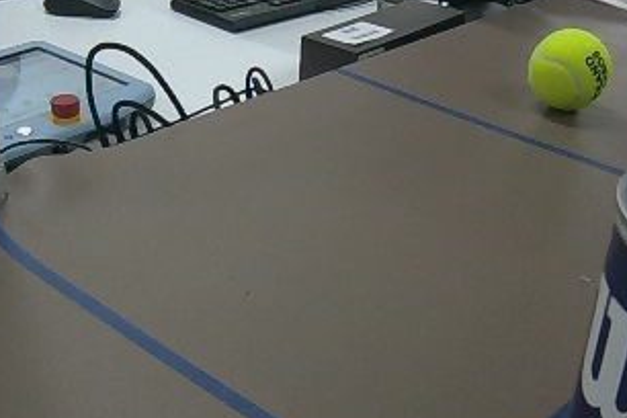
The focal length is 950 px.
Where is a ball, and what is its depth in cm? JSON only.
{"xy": [570, 66], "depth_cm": 78.5}
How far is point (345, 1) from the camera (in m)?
1.433
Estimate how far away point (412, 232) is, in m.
0.625
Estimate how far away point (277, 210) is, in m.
0.646
